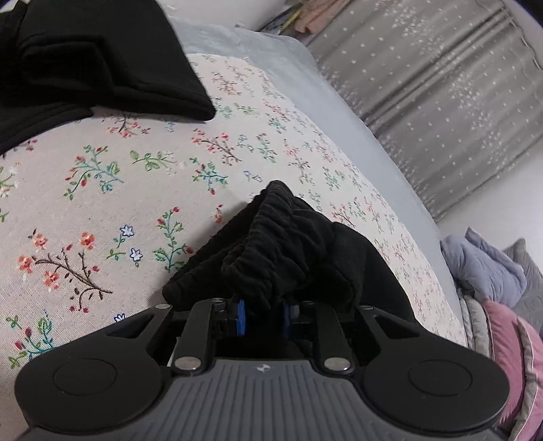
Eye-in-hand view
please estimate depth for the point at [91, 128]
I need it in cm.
The point at [91, 128] sits about 15.5 cm away.
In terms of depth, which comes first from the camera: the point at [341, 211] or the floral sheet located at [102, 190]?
It looks like the floral sheet located at [102, 190] is nearer.
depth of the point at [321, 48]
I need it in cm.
It's about 169.5 cm away.
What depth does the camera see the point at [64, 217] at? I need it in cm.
The camera is 11.8 cm from the point at [64, 217].
